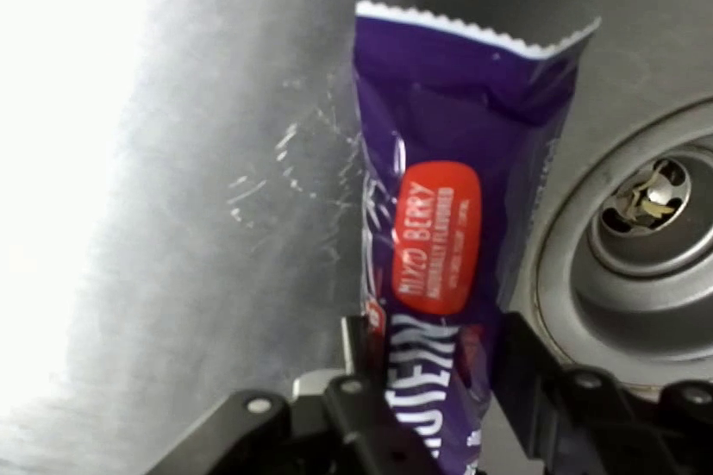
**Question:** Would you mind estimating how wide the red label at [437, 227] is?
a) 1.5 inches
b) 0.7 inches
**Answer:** b)

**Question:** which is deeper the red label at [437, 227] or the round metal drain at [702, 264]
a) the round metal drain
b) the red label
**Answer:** a)

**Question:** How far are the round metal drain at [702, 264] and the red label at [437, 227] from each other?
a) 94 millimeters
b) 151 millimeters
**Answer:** b)

